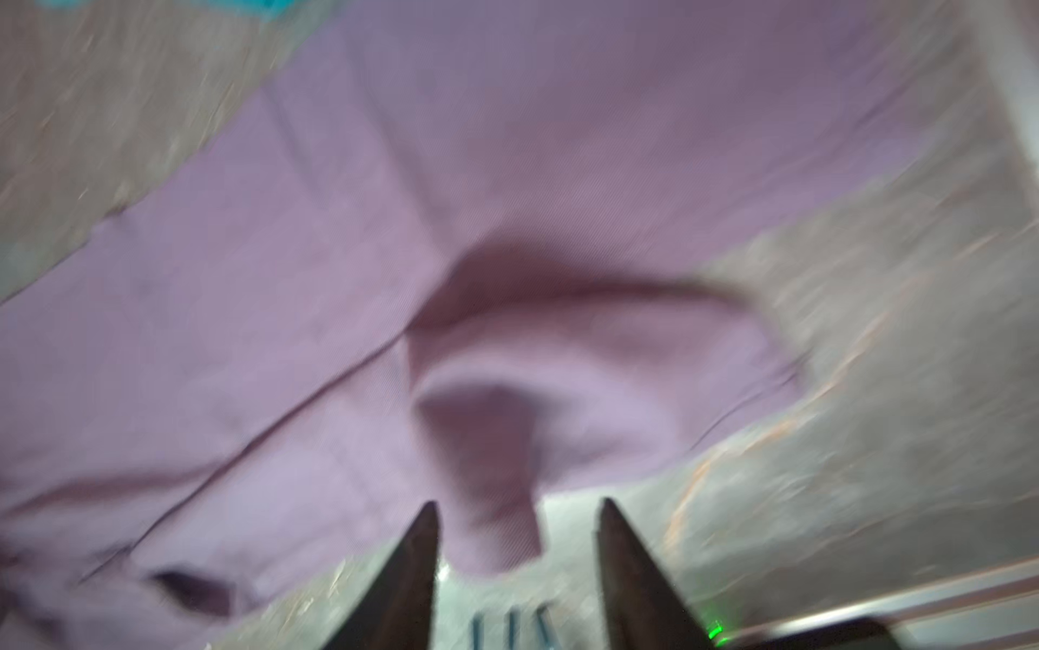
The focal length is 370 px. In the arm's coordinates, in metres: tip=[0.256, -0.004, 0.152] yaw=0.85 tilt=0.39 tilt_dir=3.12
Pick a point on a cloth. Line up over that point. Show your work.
Cloth: at (380, 319)
Spot straight below the gripper: (566, 361)
Gap right in the picture ~ -0.127 m
Gap up in the picture ~ 0.019 m
Picture right, in the arm's axes = (cos(yaw), sin(yaw)) = (cos(0.85), sin(0.85)) = (0.660, 0.751)
Picture up, in the arm's axes = (-sin(yaw), cos(yaw)) = (-0.751, 0.660)
Move = gap right * picture right + gap up * picture up = -0.127 * (0.660, 0.751) + 0.019 * (-0.751, 0.660) = (-0.098, -0.083) m
Goal = tip + move = (0.256, -0.004) + (-0.098, -0.083) = (0.158, -0.087) m
Length of the move = sqrt((-0.098)**2 + (-0.083)**2) = 0.128 m
Lined up already (within 0.02 m)? 0.128 >= 0.02, so no
